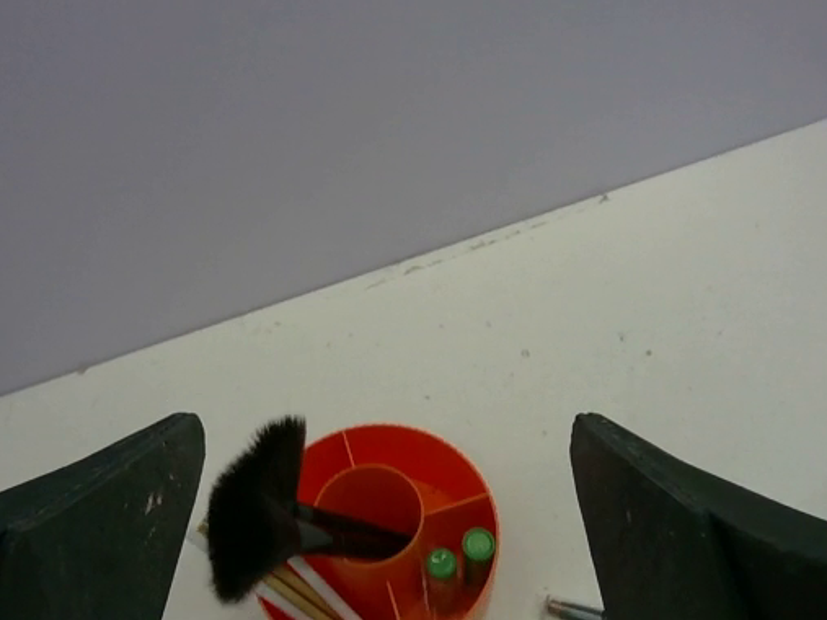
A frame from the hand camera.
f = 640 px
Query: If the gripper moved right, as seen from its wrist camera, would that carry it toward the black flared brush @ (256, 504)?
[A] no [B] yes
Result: A
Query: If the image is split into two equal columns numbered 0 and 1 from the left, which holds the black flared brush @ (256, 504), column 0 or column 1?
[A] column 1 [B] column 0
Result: B
